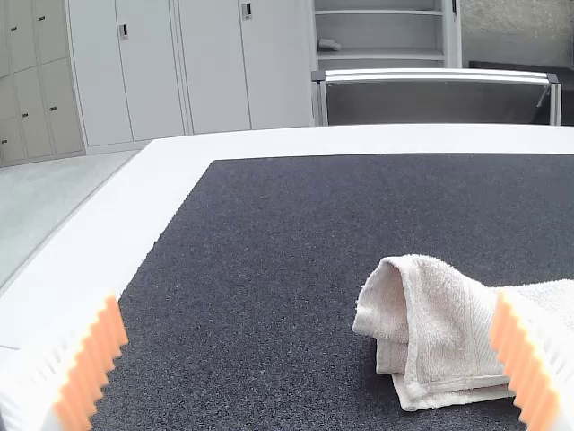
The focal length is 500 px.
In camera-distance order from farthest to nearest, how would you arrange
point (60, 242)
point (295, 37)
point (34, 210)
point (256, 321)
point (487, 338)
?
point (295, 37) → point (34, 210) → point (60, 242) → point (256, 321) → point (487, 338)

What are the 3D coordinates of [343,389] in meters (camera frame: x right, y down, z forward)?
(0.024, 0.130, 0.370)

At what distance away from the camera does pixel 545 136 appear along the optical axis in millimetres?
987

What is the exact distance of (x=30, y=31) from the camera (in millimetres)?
3434

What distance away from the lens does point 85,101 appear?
3731 mm

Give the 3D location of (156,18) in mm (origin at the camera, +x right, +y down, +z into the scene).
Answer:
(-1221, -1605, 3372)

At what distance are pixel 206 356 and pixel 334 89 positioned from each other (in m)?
1.139

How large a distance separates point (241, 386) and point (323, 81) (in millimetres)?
1160

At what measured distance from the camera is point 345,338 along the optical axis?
428 millimetres

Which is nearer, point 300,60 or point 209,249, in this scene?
point 209,249

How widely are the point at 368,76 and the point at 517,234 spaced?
950 mm

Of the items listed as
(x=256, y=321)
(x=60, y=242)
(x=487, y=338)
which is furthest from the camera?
(x=60, y=242)

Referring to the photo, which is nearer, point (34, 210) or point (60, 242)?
point (60, 242)

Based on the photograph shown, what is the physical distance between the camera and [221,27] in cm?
338.9

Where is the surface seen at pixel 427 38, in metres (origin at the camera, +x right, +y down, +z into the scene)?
(0.931, -1.510, 3.669)

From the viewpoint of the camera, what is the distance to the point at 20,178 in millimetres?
3772

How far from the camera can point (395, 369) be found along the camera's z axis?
1.227ft

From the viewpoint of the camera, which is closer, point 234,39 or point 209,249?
point 209,249

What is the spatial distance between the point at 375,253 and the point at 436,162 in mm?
327

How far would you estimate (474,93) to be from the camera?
1.398 meters

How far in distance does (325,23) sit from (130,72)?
64.08 inches

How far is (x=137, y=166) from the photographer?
3.099 ft

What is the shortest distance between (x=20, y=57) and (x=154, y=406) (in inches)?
175.49
